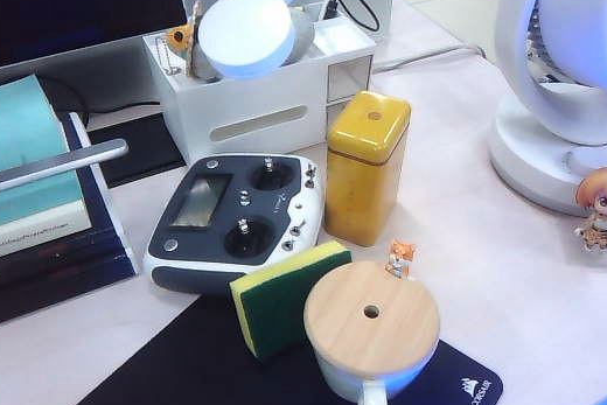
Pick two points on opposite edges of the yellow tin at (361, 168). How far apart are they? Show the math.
Real span ≈ 15.4 cm
Opposite edges: (349, 240), (375, 92)
Span in pixels = √((375 − 349)² + (240 − 92)²) = 150 px
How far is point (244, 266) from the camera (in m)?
0.469
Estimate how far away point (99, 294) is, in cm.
51.1
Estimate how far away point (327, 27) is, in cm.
64.3
